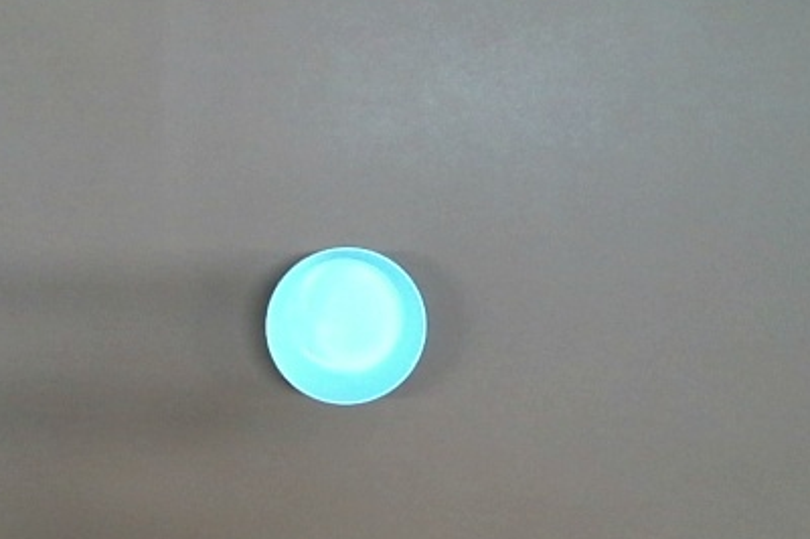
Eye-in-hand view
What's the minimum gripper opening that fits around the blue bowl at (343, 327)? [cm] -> 12.6 centimeters.
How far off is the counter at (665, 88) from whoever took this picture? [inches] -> 23.0 inches.
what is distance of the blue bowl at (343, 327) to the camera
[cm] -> 61.7 centimeters.
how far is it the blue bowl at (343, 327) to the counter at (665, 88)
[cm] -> 30.1 centimeters.
